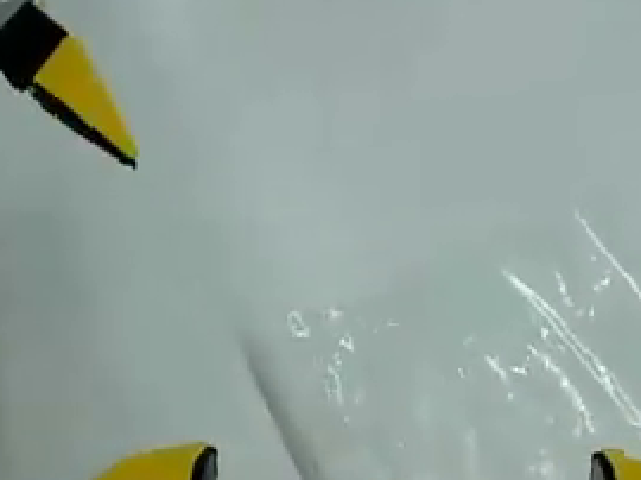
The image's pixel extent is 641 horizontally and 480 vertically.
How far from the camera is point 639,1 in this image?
1.990 feet

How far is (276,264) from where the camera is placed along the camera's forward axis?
0.25 m

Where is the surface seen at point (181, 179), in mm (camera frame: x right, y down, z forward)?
(-83, -35, 288)

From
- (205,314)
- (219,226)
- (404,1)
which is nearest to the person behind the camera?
(205,314)

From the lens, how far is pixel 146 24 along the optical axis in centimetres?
42.7

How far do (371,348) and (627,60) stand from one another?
445 millimetres

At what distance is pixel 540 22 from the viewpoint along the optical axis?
0.48 meters

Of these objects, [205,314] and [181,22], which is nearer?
[205,314]

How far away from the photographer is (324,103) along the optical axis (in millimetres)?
344

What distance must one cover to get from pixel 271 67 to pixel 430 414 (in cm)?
28.4

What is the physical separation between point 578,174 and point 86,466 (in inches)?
13.00

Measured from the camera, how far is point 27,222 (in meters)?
0.26

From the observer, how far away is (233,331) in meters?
0.22

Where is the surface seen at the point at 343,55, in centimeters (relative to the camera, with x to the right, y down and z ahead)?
(1.6, -15.0, 39.2)

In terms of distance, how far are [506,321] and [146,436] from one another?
0.568ft

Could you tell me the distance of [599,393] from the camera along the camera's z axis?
0.661 ft

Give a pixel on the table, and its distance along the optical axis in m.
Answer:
(421, 55), 0.401 m

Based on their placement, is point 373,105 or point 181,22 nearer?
point 373,105
